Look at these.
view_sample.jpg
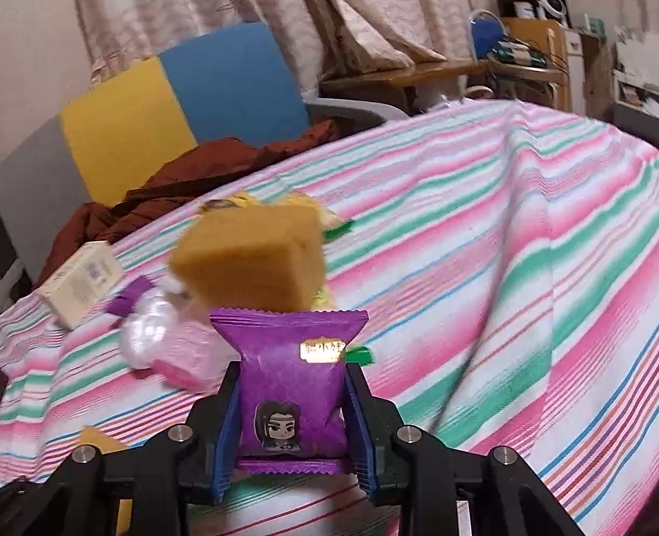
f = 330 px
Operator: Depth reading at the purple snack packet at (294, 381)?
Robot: 3.8 inches
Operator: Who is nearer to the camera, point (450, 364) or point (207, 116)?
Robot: point (450, 364)
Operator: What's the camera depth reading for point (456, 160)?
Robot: 14.1 inches
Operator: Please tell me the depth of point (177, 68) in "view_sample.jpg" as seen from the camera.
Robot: 31.5 inches
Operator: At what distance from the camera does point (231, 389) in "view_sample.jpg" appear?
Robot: 3.6 inches
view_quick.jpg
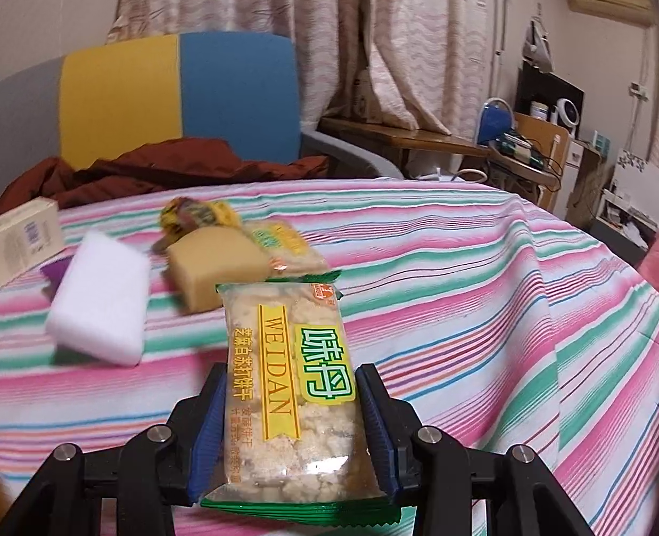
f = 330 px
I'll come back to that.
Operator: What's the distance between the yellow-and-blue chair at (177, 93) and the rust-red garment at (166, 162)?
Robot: 17.9 inches
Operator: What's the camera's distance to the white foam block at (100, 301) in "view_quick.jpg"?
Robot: 5.7 inches
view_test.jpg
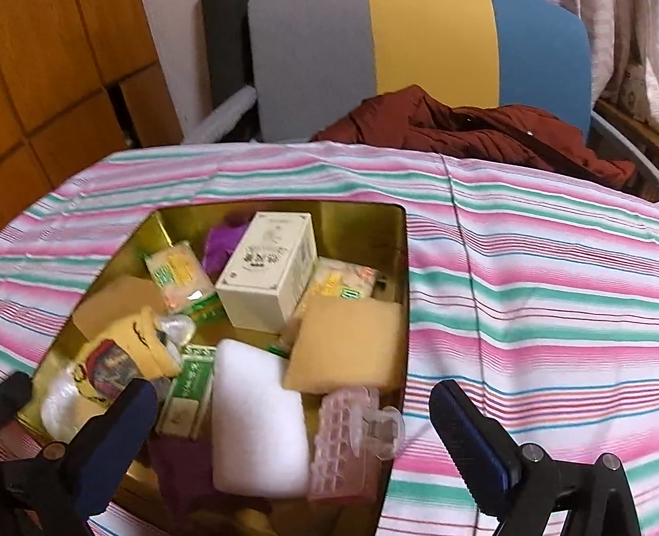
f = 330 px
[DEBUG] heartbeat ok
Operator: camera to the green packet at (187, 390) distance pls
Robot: 7.2 inches
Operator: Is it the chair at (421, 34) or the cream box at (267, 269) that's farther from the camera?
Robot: the chair
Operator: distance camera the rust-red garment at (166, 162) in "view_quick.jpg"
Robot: 19.3 inches
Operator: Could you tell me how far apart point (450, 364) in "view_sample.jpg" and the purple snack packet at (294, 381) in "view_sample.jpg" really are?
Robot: 3.8 inches
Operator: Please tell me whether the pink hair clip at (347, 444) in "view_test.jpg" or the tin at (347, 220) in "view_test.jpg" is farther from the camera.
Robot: the tin
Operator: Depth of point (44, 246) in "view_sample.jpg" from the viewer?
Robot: 30.4 inches
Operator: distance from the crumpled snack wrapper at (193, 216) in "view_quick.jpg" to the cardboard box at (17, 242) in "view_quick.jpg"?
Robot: 6.7 inches
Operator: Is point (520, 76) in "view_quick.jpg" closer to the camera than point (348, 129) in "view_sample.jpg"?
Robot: no
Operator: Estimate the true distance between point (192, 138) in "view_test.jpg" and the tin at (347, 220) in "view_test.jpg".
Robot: 21.0 inches
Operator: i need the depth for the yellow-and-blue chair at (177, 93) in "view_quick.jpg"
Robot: 30.3 inches
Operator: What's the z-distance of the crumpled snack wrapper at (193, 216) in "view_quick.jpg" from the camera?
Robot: 9.5 inches
